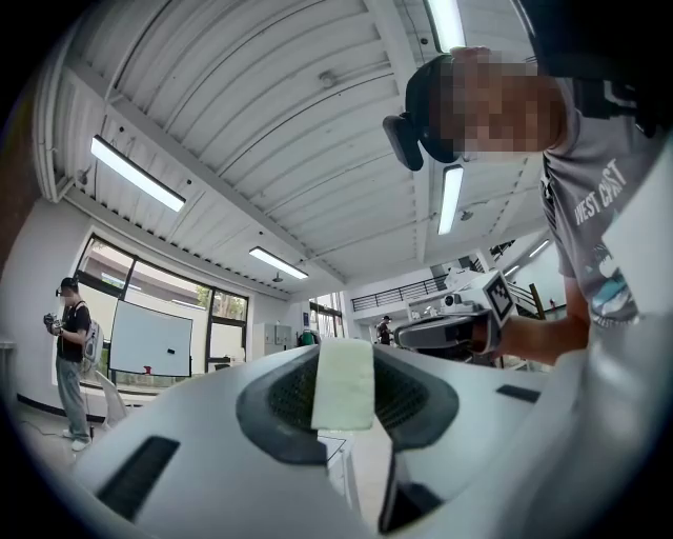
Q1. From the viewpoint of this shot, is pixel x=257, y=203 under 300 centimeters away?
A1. yes

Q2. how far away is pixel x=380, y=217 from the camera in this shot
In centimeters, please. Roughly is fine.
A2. I'd say 226 centimeters.

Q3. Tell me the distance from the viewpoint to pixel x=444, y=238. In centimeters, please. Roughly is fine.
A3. Depth: 292 centimeters.

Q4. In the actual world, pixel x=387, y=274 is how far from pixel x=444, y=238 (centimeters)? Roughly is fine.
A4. Just about 151 centimeters.

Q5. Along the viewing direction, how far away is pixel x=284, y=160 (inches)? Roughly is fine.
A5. Roughly 53 inches from the viewpoint.

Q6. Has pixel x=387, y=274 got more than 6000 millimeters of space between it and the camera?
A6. no

